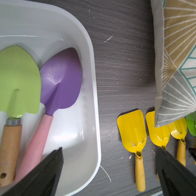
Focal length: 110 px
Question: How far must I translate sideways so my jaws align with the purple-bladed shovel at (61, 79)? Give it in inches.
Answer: 3.0 inches to the left

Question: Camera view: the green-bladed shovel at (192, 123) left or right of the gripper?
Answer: Right

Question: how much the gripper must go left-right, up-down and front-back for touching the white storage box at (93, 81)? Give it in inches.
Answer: 0.7 inches to the left, then 1.3 inches up, then 3.4 inches forward

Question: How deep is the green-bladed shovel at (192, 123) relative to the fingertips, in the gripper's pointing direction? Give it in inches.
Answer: 7.5 inches

